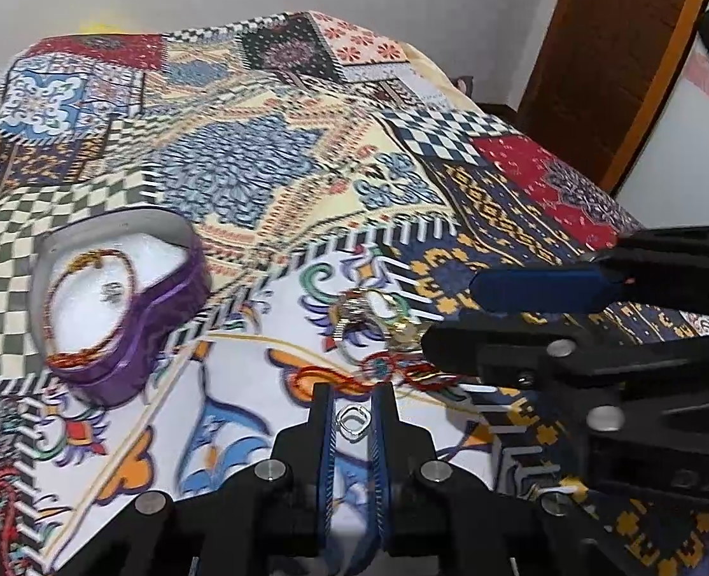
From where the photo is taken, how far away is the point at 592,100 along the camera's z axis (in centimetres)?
148.4

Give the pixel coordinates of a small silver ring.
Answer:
(353, 420)

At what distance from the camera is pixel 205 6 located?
39.15 inches

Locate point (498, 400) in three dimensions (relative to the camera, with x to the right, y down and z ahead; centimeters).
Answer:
(5.4, 4.2, 13.5)

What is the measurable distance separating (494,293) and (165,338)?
0.15 metres

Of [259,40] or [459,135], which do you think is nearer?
[459,135]

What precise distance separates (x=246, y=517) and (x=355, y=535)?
5.0 centimetres

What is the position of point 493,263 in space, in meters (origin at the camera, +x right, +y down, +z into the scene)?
(0.070, -0.012, 0.189)

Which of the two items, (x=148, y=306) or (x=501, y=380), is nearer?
(x=501, y=380)

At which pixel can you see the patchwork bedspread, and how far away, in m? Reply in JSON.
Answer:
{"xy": [240, 167], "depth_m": 0.248}

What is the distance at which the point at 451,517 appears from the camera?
64 mm

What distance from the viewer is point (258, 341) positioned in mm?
151

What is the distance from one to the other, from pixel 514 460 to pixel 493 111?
2290mm

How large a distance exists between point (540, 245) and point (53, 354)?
0.903 feet

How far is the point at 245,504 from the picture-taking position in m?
0.07

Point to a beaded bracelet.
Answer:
(91, 301)

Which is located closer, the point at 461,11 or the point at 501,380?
the point at 501,380

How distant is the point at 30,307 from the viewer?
14.3cm

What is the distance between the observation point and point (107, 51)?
449 mm

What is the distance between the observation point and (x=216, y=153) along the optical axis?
0.824ft
